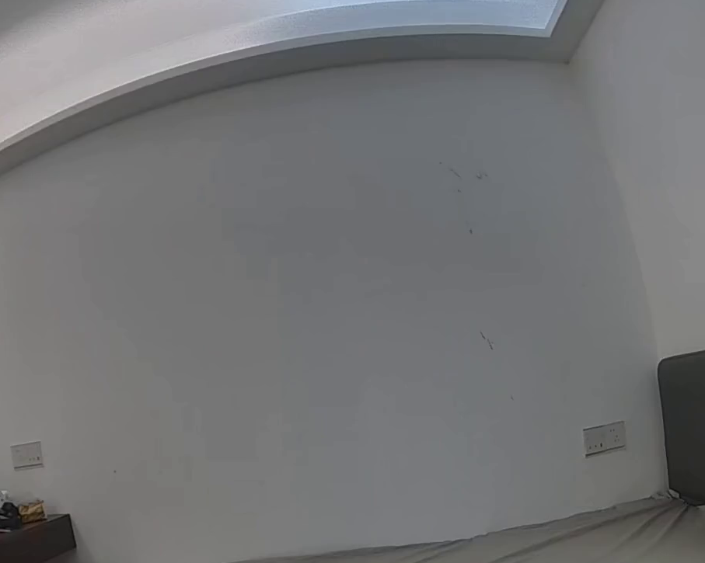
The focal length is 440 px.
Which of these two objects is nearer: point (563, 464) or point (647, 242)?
point (563, 464)

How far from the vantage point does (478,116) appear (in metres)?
1.68

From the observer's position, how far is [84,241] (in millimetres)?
1590

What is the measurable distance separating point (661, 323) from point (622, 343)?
17.9cm

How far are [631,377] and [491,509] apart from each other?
0.71m

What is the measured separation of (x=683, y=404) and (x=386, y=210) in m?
1.22

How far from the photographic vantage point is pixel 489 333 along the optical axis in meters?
1.43

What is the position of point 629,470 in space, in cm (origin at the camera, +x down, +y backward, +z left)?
(61.4, -126.8, -100.3)

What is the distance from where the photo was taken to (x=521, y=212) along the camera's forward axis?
1.56m

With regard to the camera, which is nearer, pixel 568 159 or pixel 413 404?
pixel 413 404

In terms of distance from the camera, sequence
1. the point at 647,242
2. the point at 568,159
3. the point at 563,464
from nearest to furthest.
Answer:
the point at 563,464 < the point at 647,242 < the point at 568,159

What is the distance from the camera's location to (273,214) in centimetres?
157.4

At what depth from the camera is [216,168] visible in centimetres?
164.2

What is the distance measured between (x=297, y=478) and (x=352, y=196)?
0.99 m

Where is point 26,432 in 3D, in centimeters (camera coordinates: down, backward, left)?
(50.8, -138.3, 132.0)

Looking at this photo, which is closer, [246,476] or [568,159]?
[246,476]

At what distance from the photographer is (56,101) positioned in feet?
5.54

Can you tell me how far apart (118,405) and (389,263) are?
108.2 cm

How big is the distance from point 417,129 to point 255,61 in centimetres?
69.0

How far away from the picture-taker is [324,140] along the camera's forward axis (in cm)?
165.8

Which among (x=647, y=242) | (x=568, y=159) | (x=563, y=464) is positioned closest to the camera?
(x=563, y=464)

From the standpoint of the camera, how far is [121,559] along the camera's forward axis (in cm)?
123.5

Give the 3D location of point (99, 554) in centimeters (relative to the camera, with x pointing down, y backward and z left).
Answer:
(95.0, -124.0, 97.6)
